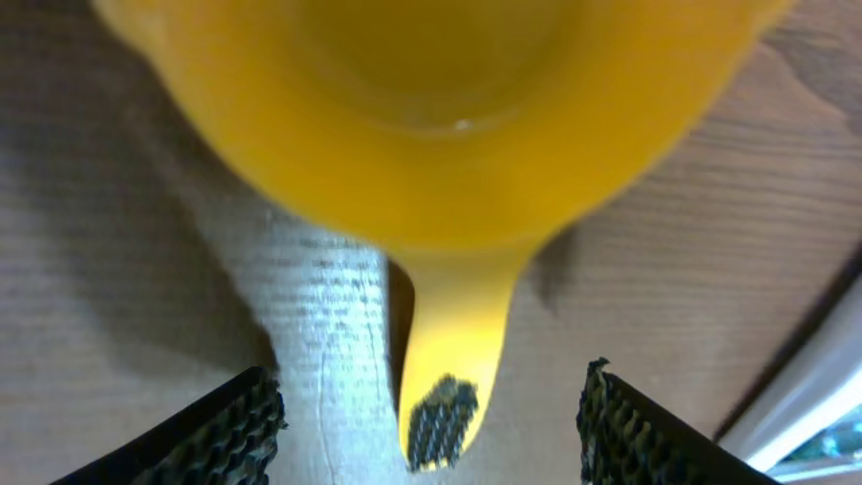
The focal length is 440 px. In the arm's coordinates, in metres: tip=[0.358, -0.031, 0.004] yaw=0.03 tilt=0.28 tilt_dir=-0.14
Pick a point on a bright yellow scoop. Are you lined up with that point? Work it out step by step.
Bright yellow scoop: at (441, 121)
Going straight down, the gripper lands at: (423, 378)
Error right in the picture: about 0.004 m
Error up in the picture: about 0.058 m
Picture right, in the arm's axes = (cos(yaw), sin(yaw)) = (cos(0.03), sin(0.03)) = (1.000, 0.030)
Picture up, in the arm's axes = (-sin(yaw), cos(yaw)) = (-0.030, 1.000)
Move = error right * picture right + error up * picture up = 0.004 * (1.000, 0.030) + 0.058 * (-0.030, 1.000) = (0.002, 0.058) m
New position = tip + move = (0.358, -0.031) + (0.002, 0.058) = (0.360, 0.027) m
Distance to move = sqrt(0.002^2 + 0.058^2) = 0.058 m
Lined up (within 0.02 m)? 0.058 >= 0.02, so no
